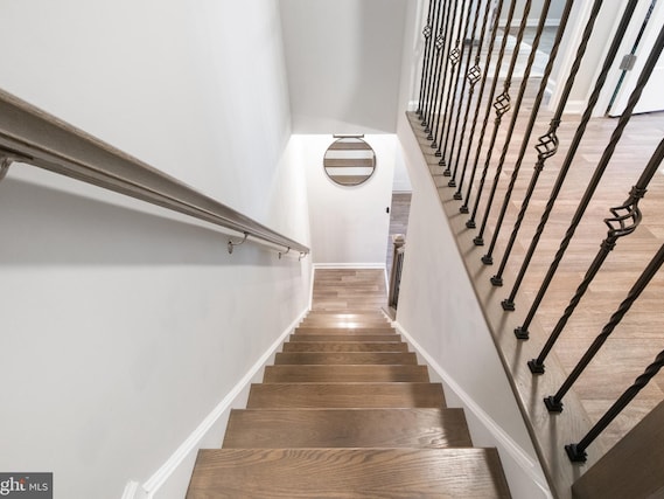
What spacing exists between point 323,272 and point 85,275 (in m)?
5.80

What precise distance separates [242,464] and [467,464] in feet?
2.46

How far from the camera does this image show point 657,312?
1215 millimetres

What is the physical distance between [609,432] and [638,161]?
5.70 ft

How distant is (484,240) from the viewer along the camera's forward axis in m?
1.47

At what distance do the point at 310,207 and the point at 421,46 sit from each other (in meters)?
3.48

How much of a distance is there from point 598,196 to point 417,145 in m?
1.16

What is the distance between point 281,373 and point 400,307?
157cm

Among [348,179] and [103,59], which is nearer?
[103,59]

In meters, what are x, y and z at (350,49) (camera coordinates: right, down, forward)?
(0.16, -1.69, 3.13)

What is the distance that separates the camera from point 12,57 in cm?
56

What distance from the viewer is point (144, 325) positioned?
0.94 meters

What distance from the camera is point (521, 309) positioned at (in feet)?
3.89

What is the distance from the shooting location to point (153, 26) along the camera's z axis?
0.96 meters

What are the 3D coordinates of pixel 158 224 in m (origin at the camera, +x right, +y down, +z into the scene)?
(-0.46, -0.07, 1.01)

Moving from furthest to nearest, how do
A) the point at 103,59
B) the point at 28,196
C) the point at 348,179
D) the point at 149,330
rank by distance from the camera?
the point at 348,179
the point at 149,330
the point at 103,59
the point at 28,196

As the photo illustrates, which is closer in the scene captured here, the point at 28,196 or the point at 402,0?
the point at 28,196

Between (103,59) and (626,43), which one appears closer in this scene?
(103,59)

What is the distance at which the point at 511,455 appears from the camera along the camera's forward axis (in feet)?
3.70

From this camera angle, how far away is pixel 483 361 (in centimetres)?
133

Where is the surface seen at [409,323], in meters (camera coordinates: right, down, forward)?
(0.65, 0.61, 3.08)

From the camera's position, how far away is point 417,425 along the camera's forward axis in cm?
155

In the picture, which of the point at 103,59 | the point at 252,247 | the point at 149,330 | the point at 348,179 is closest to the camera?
the point at 103,59
